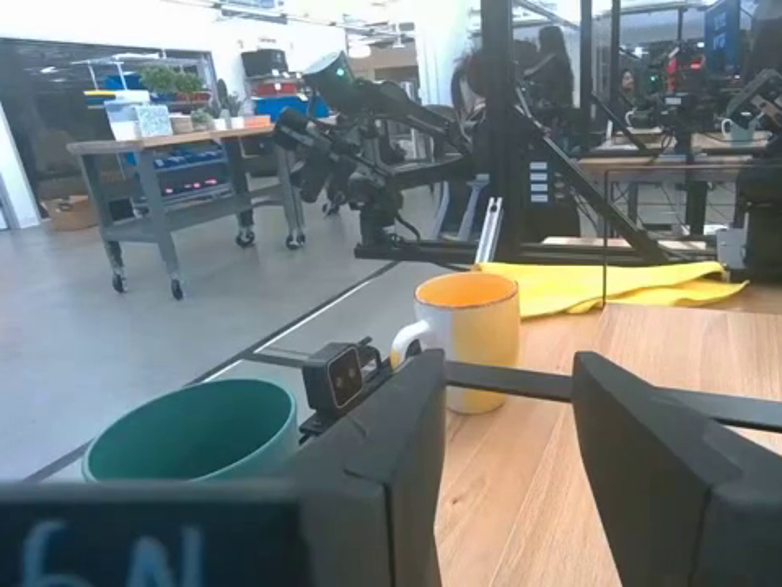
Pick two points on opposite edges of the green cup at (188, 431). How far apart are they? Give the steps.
Real size ≈ 8.7 cm
Opposite edges: (100, 436), (295, 426)
Apparent size = √((295 - 100)² + (436 - 426)²) = 195 px
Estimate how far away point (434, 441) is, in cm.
8.8
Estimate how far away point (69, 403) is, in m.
2.251
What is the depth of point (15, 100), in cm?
412.3
